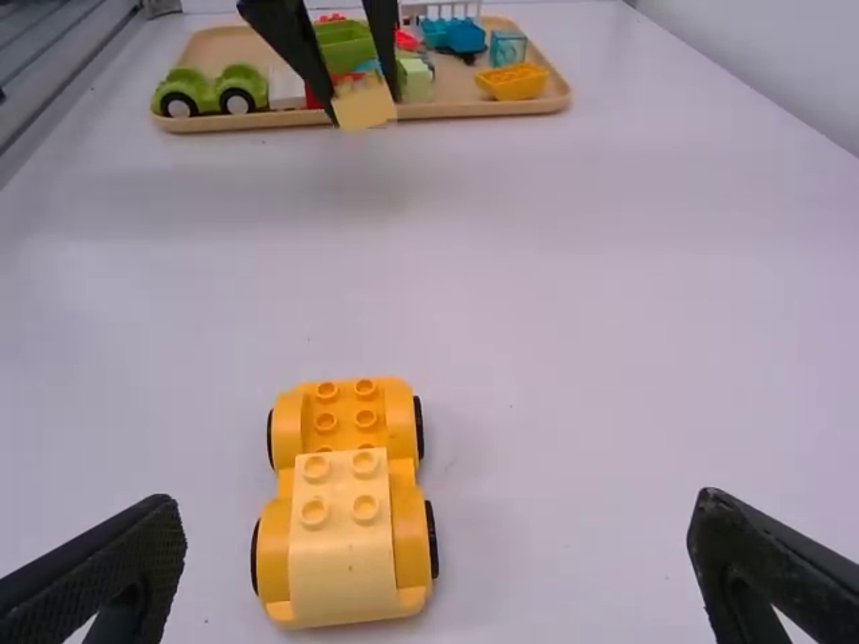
Verify: TCP axis passes within 5 centimeters of the paler yellow studded block.

No

Can you tell how far the paler yellow studded block is from the camera, in cm? A rough figure will do.

Around 16 centimeters

